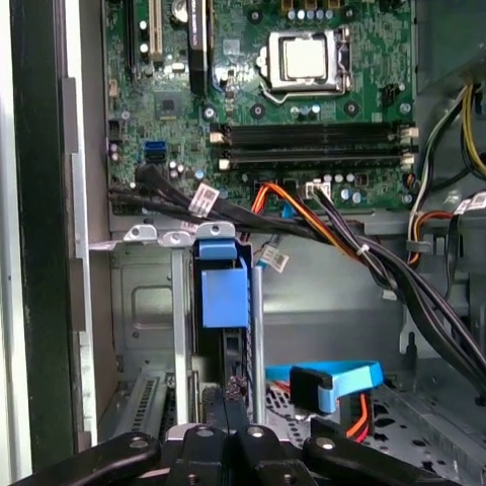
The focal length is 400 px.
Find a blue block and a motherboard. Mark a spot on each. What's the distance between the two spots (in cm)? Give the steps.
Blue block: at (226, 306), depth ≈ 18.3 cm
Motherboard: at (235, 95), depth ≈ 31.8 cm
Difference across the image ≈ 14.8 cm
Depth difference = 31.8 - 18.3 = 13.5 cm
Straight-line distance = √(difference across the image² + depth difference²) = √(14.8² + 13.5²) = 20.0 cm
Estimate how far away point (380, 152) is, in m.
0.313
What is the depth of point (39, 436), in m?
0.167
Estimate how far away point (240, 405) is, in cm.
14.8
